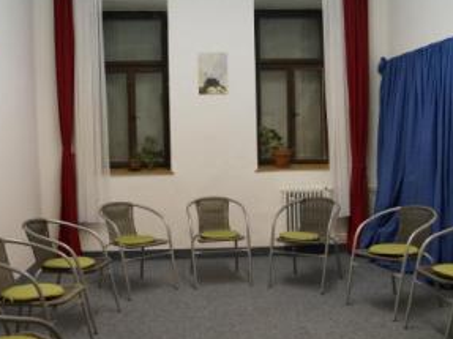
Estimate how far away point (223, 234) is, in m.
4.856
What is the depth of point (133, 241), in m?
4.684
